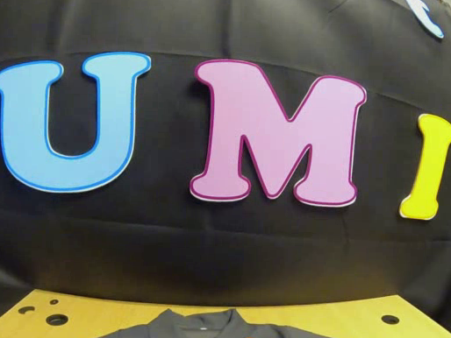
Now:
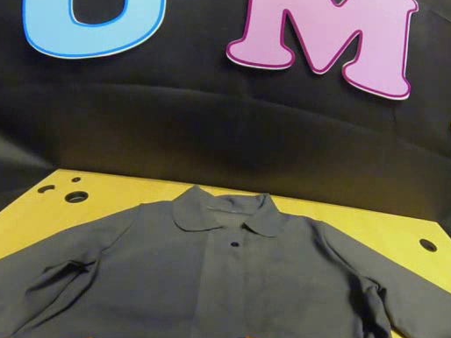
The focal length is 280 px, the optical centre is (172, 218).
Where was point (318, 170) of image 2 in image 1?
[279, 280]
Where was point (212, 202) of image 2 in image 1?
[185, 322]
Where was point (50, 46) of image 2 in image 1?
[28, 176]
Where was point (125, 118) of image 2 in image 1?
[98, 248]
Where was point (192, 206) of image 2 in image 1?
[167, 328]
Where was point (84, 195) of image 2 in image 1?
[64, 318]
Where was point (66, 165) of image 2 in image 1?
[42, 286]
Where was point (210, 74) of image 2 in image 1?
[175, 209]
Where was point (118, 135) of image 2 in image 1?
[93, 262]
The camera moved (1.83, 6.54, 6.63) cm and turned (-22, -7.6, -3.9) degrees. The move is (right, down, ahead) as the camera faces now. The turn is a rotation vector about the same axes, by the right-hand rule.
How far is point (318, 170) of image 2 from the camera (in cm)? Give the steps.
Same point in image 1: (279, 280)
Lens distortion: too large to triangulate
Estimated depth ≈ 52.7 cm
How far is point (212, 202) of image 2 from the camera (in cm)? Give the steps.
Same point in image 1: (185, 322)
Lens distortion: too large to triangulate
Estimated depth ≈ 57.5 cm
